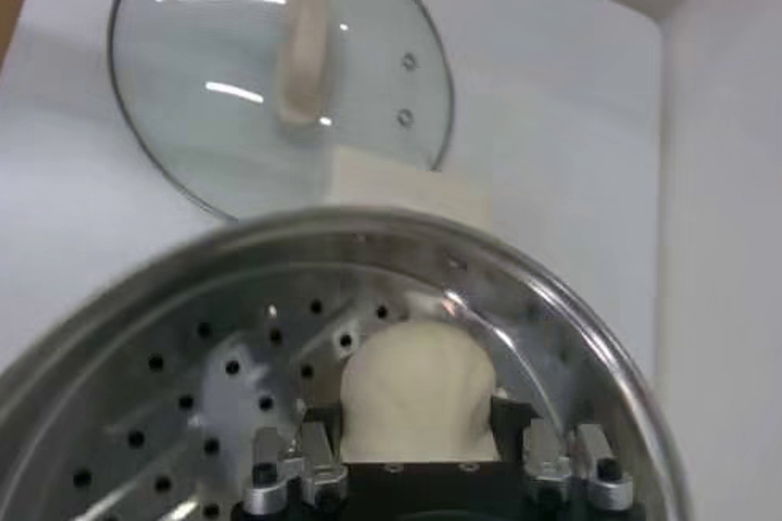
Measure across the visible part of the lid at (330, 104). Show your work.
Actual size ≈ 27.9 cm
Edge pixels: (121, 104), (452, 104)
Size in the image = 452 − 121 = 331 px
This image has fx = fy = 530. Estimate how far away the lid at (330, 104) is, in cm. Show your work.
Depth = focal length × actual size / size in the image = 530 × 27.9 / 331 = 44.7 cm
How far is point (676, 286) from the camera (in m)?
0.530
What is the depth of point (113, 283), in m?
0.170
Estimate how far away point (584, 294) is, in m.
0.502
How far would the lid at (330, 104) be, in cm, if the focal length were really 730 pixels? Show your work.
Depth = focal length × actual size / size in the image = 730 × 27.9 / 331 = 61.5 cm
